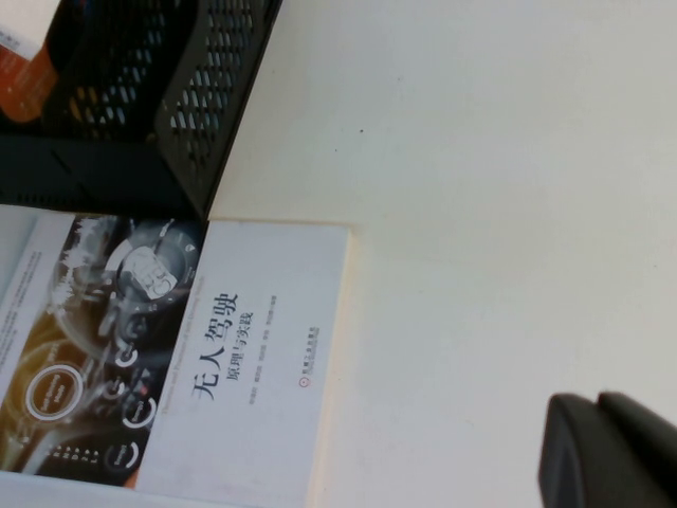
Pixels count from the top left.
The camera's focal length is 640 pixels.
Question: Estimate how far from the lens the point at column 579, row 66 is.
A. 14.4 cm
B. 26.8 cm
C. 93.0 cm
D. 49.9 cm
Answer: D. 49.9 cm

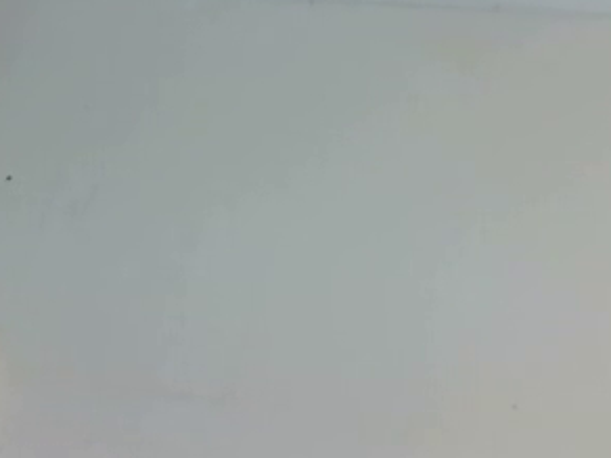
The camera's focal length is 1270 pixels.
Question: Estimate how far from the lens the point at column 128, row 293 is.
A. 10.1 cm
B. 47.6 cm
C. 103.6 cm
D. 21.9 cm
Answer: B. 47.6 cm

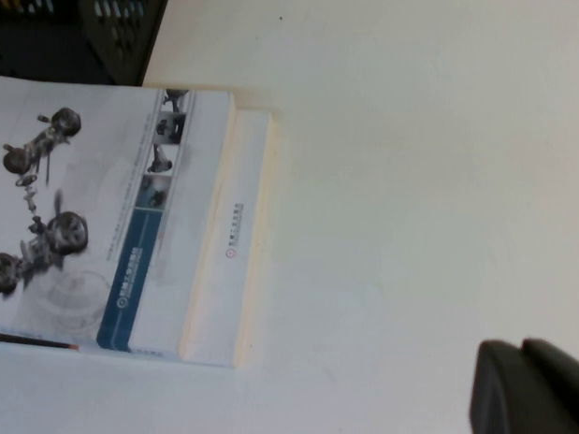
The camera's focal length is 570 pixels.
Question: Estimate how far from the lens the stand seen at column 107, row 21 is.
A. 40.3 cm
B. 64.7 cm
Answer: A. 40.3 cm

